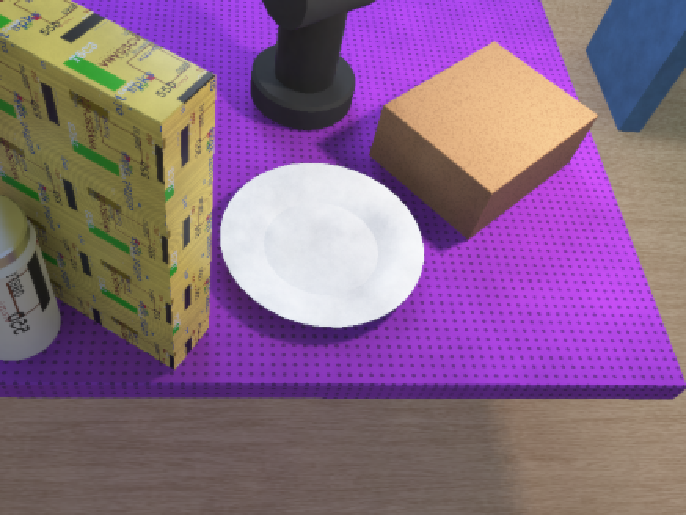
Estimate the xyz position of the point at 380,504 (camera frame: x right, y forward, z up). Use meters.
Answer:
(0.070, 1.305, -0.460)

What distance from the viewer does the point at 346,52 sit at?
92.1 cm

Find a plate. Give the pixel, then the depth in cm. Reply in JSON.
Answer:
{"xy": [322, 245], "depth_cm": 72.6}

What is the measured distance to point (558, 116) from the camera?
0.795 meters

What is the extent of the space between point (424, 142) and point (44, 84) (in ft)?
1.363

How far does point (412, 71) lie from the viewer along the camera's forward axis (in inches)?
36.25

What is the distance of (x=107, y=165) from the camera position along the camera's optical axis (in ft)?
1.459

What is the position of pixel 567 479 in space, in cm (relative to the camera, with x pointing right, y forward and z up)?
(44.2, 140.2, -43.8)

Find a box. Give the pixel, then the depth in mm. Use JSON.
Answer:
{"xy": [87, 148], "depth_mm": 443}

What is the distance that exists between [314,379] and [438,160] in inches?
10.34

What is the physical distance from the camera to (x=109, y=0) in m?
0.904

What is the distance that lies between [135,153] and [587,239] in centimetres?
54.7

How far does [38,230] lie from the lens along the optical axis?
0.561m

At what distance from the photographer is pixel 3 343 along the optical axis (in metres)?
0.568

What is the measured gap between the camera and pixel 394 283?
70.2 cm

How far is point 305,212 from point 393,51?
0.308 metres
